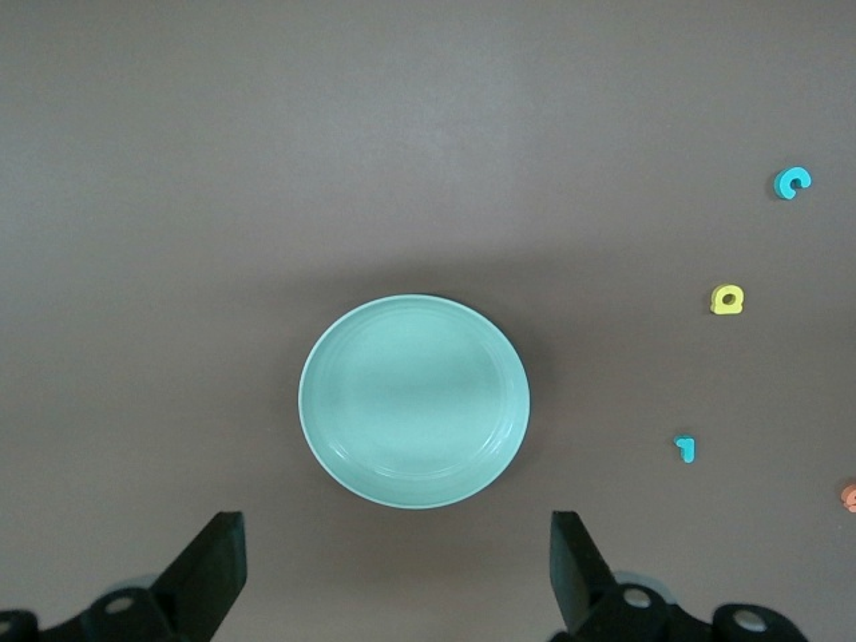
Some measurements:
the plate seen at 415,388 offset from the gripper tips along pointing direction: 30 cm
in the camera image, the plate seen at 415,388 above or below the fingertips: above
